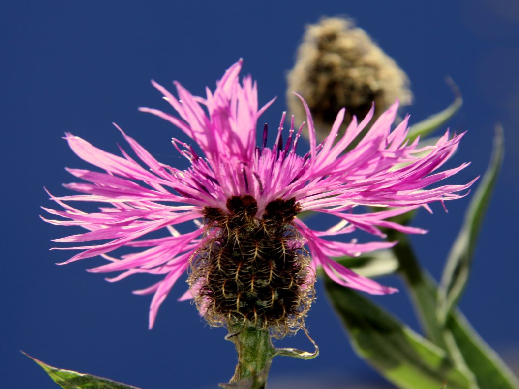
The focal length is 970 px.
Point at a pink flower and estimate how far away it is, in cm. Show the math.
Location: (253, 181)
Opposite edges: (44, 208), (466, 164)
Size in the image = √((466 − 44)² + (208 − 164)²) = 424 px
Actual size ≈ 4.8 cm
Depth = focal length × actual size / size in the image = 970 × 4.8 / 424 = 11.0 cm
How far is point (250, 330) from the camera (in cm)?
10.8
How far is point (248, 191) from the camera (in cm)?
10.9
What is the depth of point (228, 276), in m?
0.108
